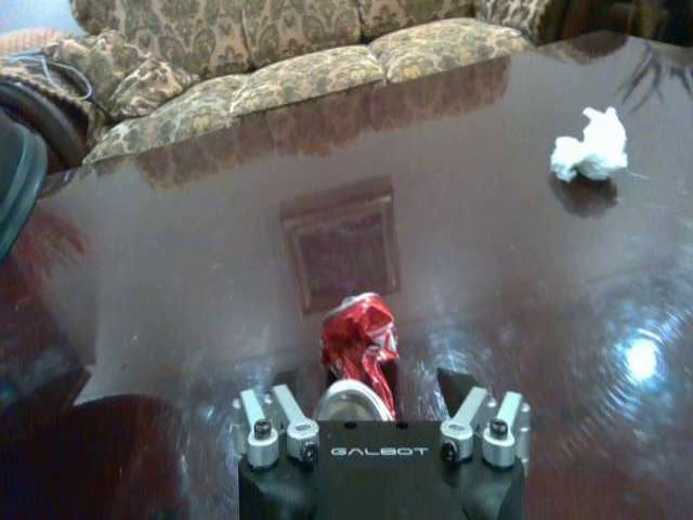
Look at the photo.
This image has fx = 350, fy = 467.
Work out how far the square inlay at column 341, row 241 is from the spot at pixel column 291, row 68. About 43.7 inches.
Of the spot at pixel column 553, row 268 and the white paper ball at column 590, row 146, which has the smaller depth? Closer: the spot at pixel column 553, row 268
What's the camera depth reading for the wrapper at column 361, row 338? 10.5 inches, roughly.
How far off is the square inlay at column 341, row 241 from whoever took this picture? Looks like 17.7 inches.
